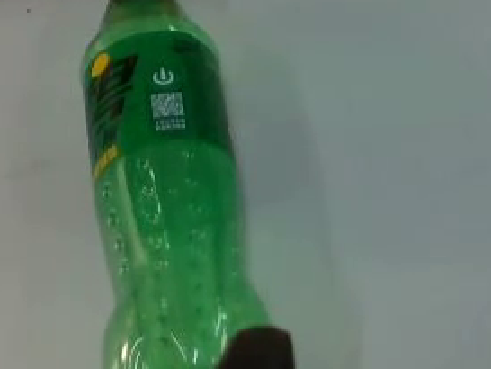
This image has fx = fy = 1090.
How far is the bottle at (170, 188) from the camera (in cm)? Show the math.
True size ~ 5.4 cm
Opposite edges: (96, 194), (236, 183)
Apparent size = sqrt((236 - 96)**2 + (194 - 183)**2) = 140 px
Distance = focal length * true size / apparent size = 1090 * 5.4 / 140 = 42.0 cm
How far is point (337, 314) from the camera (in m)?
0.438
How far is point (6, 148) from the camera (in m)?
0.500
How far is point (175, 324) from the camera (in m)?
0.380
